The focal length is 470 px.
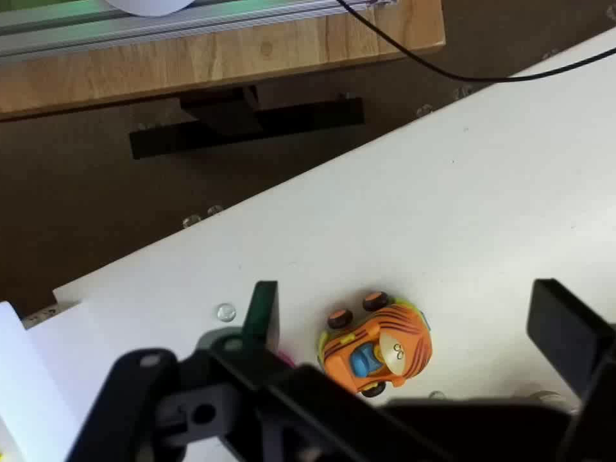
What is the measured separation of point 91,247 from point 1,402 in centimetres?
107.4

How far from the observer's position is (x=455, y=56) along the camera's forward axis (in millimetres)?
1235

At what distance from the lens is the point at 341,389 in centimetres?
9.2

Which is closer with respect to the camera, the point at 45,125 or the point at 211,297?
the point at 211,297

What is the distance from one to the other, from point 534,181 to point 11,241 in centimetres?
136.4

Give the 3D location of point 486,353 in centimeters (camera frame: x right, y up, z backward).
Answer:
(19.7, -13.6, -51.5)

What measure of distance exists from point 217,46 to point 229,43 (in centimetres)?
1.3

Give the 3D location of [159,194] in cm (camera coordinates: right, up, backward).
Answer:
(-41.2, 10.1, -131.7)

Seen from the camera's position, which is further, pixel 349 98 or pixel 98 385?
pixel 349 98

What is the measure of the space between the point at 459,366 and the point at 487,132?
25.5 centimetres

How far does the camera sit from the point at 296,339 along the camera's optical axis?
511 millimetres

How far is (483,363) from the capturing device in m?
0.516

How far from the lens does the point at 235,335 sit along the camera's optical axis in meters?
0.119

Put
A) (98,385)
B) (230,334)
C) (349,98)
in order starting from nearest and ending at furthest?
(230,334)
(98,385)
(349,98)

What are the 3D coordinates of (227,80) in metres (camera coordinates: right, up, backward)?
(-0.089, 0.167, -0.526)

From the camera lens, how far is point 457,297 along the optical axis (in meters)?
0.509

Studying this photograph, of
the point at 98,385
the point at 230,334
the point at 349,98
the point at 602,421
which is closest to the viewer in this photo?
the point at 602,421

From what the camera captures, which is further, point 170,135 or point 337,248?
point 170,135

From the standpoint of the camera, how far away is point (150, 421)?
0.302 feet

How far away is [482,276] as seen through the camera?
506mm

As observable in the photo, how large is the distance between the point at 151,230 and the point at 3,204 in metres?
0.413

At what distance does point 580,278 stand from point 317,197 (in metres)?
0.300

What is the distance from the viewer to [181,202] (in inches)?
51.93
